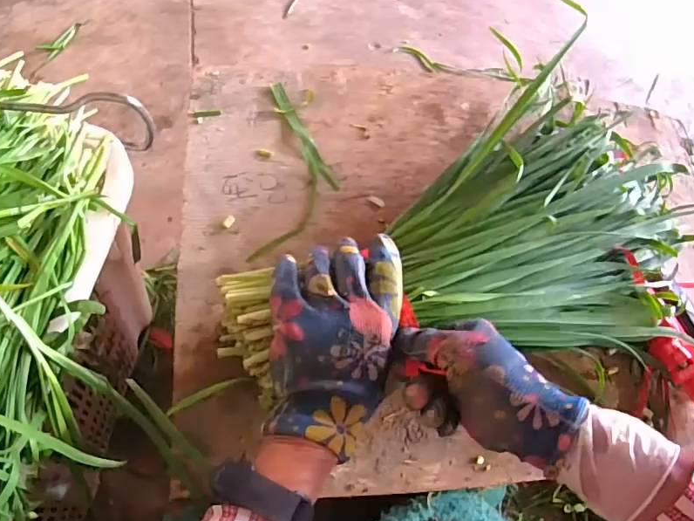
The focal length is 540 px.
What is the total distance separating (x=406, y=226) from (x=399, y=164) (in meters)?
0.133

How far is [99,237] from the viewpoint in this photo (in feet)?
1.424

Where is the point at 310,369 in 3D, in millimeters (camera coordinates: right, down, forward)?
(-23, 70, 340)

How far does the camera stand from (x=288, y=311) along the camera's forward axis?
34.5cm

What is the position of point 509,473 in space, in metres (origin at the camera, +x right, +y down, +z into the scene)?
(0.139, 0.170, 0.403)

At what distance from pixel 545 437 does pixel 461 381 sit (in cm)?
6.2

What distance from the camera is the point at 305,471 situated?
0.310 meters

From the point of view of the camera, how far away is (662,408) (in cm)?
44.5

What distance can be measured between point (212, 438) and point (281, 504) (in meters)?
0.118

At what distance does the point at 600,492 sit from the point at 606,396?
0.198m

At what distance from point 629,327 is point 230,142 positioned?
403 millimetres

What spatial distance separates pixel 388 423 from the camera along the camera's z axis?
0.407 m

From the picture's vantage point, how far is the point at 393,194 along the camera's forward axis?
498mm

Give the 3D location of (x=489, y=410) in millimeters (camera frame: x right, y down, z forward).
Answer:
(87, 87, 304)

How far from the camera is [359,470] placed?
391 mm

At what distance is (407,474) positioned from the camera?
0.393 meters

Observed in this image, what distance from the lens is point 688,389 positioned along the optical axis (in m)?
0.447
